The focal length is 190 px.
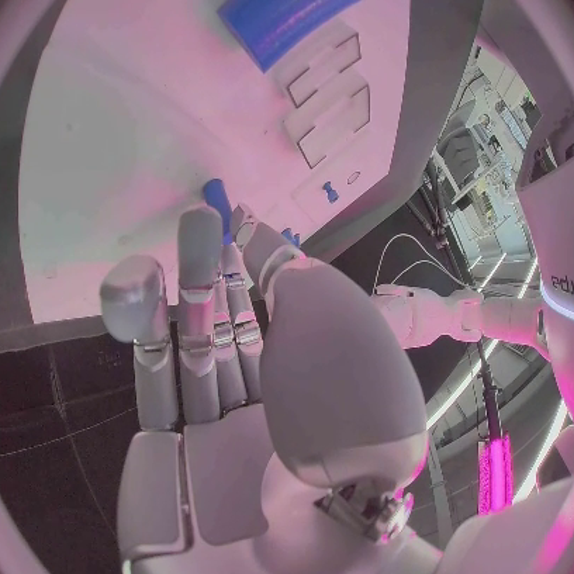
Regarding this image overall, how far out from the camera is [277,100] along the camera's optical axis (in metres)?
0.107

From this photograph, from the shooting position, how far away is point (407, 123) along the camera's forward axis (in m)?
0.197

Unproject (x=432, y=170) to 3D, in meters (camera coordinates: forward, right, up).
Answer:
(0.531, 0.534, 0.341)

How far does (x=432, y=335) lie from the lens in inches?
14.53

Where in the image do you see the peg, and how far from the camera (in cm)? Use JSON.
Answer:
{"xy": [215, 196], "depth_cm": 12.1}

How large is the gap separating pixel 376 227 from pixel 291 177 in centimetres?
62.3

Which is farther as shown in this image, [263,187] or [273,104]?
[263,187]

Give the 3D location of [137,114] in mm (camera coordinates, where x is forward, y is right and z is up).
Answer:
(65, -77, 72)

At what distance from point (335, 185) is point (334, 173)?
2.5 cm

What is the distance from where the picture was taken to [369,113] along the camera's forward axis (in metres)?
0.128

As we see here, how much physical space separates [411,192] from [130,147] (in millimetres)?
718

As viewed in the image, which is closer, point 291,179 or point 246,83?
point 246,83

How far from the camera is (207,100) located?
0.084m

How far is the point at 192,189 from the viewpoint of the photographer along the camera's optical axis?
0.130 metres

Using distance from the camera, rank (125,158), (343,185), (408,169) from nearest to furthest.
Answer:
(125,158) < (343,185) < (408,169)

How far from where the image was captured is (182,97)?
0.074 metres

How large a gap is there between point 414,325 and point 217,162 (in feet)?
1.378

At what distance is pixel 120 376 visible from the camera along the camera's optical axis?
1.768ft
